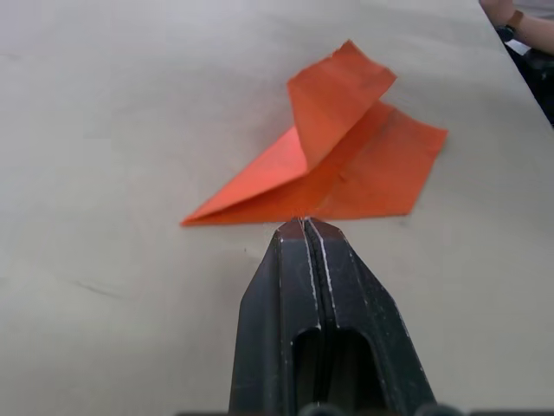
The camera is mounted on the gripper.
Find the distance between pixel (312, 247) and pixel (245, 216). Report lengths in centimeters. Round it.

6 centimeters

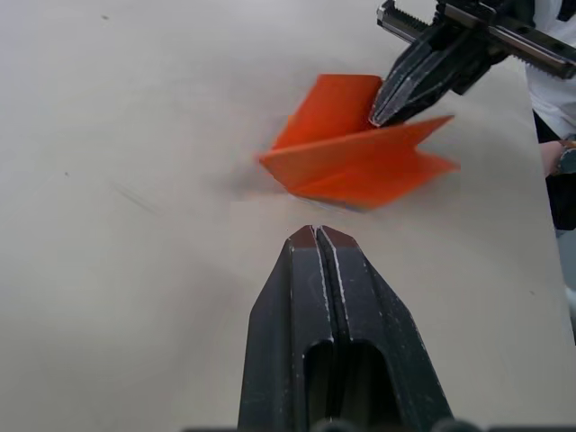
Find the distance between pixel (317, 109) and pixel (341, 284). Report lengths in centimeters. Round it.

14 centimeters

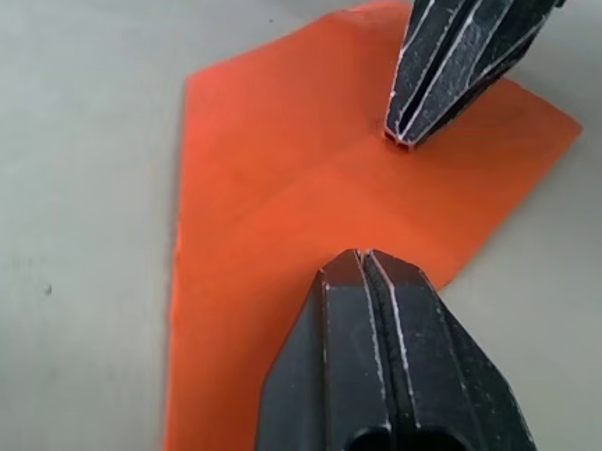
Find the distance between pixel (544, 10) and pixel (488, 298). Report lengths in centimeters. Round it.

6 centimeters

